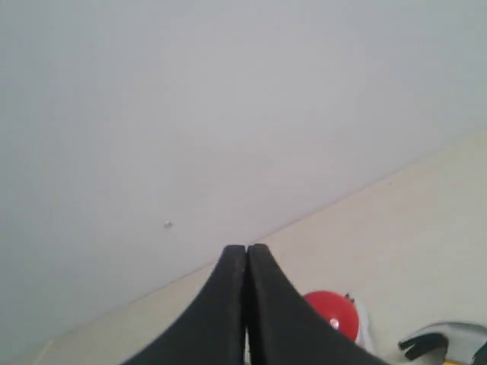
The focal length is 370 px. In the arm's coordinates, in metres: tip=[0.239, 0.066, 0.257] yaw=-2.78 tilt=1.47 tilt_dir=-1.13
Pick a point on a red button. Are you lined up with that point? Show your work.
Red button: pixel (332, 315)
Where the gripper would land if lowered straight down: below the image
Offset right in the image ≈ -0.057 m
Offset up in the image ≈ 0.180 m
Image right, in the arm's axes = (cos(yaw), sin(yaw)) = (cos(-2.78), sin(-2.78)) = (-0.935, -0.354)
Image up, in the arm's axes = (-sin(yaw), cos(yaw)) = (0.354, -0.935)
Move = offset right × image right + offset up × image up = -0.057 × (-0.935, -0.354) + 0.180 × (0.354, -0.935) = (0.117, -0.148) m
New position = tip + move = (0.239, 0.066) + (0.117, -0.148) = (0.356, -0.082) m
Distance to move = √(0.117² + (-0.148)²) = 0.189 m
Lined up (within 0.02 m)? 0.189 ≥ 0.02, so no
